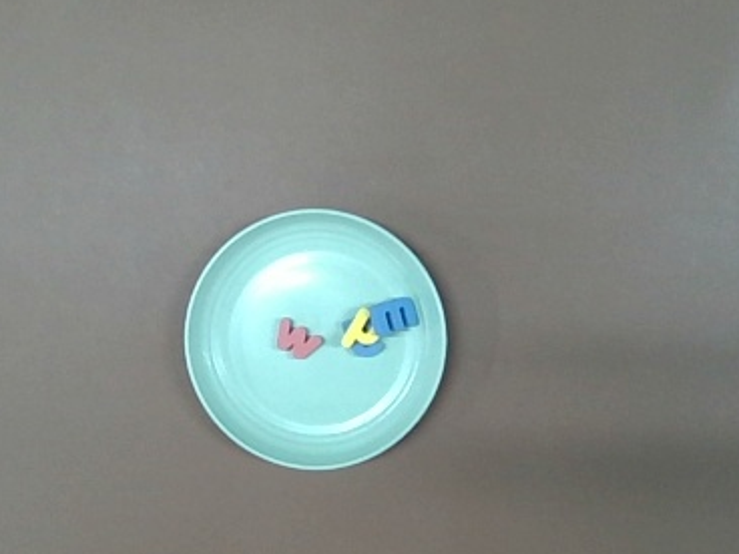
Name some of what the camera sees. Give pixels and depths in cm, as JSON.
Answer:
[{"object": "blue letter", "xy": [400, 318], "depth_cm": 59.5}, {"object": "yellow letter", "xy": [358, 330], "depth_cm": 59.5}, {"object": "green plate", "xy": [217, 404], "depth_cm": 59.8}]

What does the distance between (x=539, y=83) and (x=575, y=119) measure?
0.04 metres

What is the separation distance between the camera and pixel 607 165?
61.1 cm

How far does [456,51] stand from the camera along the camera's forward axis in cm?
61.1

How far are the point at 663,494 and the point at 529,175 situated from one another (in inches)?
10.68

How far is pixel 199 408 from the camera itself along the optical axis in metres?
0.62

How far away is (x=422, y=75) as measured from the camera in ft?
2.01

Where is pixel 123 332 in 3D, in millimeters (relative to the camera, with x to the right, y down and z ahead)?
(-199, 45, 617)

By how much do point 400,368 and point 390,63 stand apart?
233 millimetres

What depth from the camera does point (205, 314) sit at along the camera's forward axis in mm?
598

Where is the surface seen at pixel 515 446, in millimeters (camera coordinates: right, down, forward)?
(115, 135, 615)

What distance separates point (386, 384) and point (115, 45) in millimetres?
339

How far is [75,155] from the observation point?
2.018 feet

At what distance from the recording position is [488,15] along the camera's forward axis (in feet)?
2.00

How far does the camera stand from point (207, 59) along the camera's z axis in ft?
2.01
